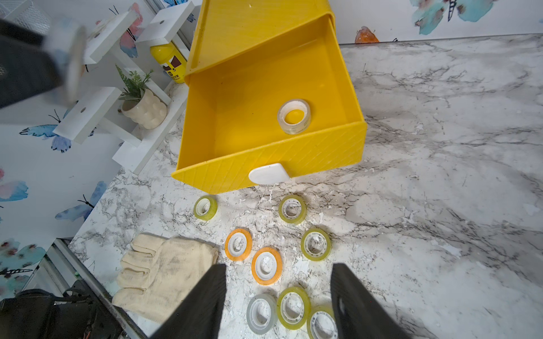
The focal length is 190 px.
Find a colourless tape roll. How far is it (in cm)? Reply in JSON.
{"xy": [261, 317], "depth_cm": 29.8}
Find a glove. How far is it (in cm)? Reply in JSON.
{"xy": [165, 266], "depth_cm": 38.2}
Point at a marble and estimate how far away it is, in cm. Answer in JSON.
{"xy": [430, 214], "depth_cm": 27.8}
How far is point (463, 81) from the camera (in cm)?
34.5
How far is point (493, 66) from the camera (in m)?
0.338
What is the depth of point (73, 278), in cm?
46.1
